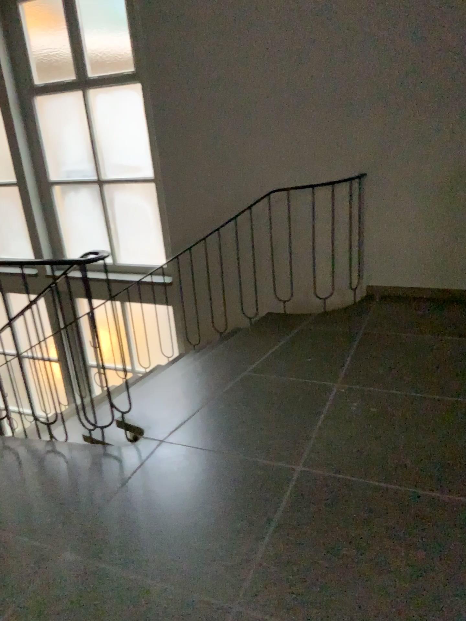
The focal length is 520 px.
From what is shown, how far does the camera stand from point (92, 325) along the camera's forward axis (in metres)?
3.35

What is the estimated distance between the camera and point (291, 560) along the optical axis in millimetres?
1726

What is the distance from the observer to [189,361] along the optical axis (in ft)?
11.1

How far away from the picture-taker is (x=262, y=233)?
4.20 meters

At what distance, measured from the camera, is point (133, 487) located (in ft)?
7.06

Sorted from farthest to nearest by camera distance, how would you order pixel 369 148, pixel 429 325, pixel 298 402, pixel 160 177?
pixel 160 177 > pixel 369 148 > pixel 429 325 > pixel 298 402

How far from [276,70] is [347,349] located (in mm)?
2064

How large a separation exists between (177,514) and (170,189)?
3.04 metres

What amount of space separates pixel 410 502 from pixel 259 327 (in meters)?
1.92

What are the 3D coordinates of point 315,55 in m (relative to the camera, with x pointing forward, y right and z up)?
(3.58, 0.58, 1.71)

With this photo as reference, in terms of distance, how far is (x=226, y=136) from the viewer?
159 inches

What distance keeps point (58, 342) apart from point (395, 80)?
271 cm

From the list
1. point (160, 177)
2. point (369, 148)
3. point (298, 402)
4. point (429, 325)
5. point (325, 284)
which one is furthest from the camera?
point (160, 177)

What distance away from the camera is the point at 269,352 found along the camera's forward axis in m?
3.26

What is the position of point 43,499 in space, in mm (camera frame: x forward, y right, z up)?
(2131, -775, -807)

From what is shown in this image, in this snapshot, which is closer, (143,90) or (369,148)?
(369,148)

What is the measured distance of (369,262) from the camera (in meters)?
3.94

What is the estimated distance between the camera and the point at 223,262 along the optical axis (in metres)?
4.41

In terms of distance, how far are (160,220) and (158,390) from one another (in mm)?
1990

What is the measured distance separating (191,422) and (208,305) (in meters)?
2.02

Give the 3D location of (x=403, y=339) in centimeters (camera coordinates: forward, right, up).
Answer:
(323, 107, -22)

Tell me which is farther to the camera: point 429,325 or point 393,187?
point 393,187
